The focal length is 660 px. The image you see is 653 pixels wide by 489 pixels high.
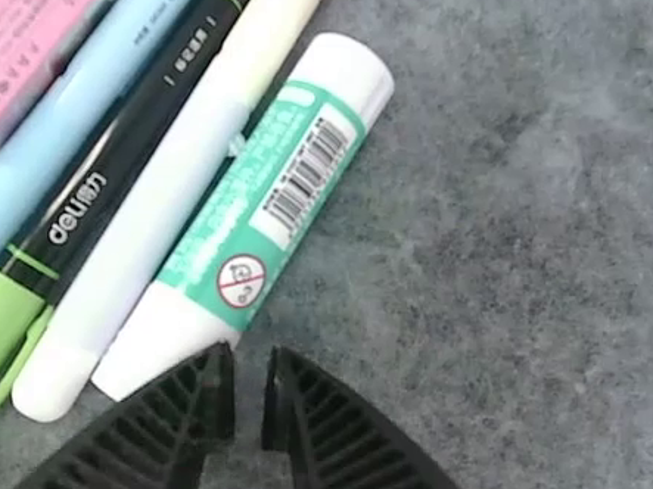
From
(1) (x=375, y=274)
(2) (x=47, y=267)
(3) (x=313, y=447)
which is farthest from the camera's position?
(1) (x=375, y=274)

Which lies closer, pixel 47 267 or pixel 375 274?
pixel 47 267

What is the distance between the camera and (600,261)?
15.8 centimetres

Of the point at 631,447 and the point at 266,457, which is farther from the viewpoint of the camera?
the point at 631,447

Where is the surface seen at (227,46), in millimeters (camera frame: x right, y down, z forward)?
(-21, -41, 139)

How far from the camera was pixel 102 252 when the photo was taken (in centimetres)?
12.6

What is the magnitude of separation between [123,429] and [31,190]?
5.0 cm

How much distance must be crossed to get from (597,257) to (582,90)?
0.039 metres

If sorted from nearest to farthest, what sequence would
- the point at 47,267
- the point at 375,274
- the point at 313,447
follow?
1. the point at 313,447
2. the point at 47,267
3. the point at 375,274

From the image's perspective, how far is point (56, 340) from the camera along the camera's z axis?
121 mm

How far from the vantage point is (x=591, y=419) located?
0.153 meters

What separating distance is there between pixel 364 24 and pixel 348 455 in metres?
0.095

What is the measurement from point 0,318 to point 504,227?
10.6 cm

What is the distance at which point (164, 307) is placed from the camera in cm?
12.2

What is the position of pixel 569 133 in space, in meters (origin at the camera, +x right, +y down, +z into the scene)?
(0.056, -0.026, 0.159)

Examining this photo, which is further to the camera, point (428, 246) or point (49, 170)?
point (428, 246)

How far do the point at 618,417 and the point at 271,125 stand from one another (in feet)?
0.335

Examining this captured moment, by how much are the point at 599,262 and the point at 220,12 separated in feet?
0.334

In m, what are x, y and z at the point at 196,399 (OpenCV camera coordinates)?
(-0.021, 0.025, 0.107)

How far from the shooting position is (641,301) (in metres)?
0.159

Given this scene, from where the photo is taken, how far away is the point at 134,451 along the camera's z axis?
0.096 metres

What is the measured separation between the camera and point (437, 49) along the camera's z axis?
15.3cm

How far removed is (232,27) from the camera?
14.2 cm
